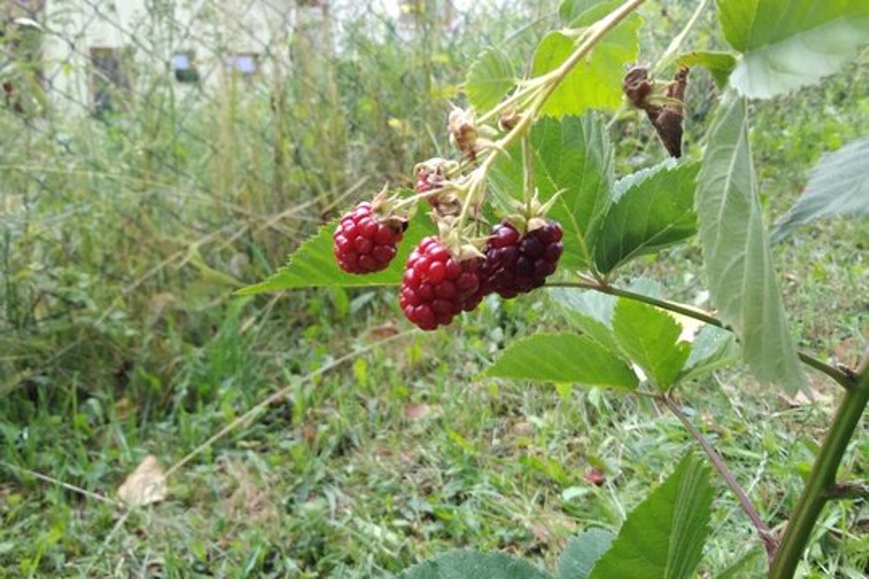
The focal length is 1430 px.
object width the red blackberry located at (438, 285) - 19 millimetres
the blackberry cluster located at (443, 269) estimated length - 55 millimetres
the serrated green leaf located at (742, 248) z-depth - 304 millimetres
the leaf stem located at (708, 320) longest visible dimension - 81 millimetres
